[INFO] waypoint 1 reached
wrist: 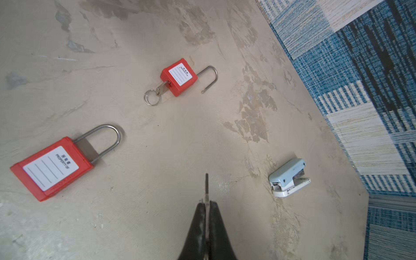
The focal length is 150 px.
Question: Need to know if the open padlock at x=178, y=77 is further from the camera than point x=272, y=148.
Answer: nope

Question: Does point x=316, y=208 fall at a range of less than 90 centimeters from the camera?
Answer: yep

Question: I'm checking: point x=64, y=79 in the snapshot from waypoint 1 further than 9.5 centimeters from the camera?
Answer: yep

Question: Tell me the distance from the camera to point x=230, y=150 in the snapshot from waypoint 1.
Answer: around 27.2 centimeters

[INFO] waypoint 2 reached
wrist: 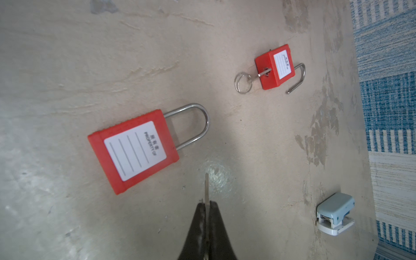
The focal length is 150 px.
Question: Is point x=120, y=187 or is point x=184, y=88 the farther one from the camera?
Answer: point x=184, y=88

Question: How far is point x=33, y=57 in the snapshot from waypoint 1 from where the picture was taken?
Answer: around 16.4 centimeters

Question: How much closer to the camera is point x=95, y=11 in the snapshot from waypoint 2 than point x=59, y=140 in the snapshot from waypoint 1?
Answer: 4.6 centimeters

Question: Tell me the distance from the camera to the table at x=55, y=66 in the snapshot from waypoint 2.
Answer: around 9.0 centimeters

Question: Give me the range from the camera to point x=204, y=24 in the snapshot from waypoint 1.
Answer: around 30.6 centimeters

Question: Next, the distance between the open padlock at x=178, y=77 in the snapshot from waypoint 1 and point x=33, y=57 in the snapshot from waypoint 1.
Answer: around 16.3 centimeters

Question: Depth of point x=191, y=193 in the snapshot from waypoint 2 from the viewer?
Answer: around 13.9 centimeters

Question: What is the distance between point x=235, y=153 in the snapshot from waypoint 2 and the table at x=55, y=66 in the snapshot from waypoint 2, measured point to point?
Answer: around 15.8 centimeters

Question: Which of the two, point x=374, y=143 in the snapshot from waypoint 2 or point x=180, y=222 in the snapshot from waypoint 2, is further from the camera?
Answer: point x=374, y=143 in the snapshot from waypoint 2

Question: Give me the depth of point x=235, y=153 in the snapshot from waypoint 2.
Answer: around 16.8 centimeters

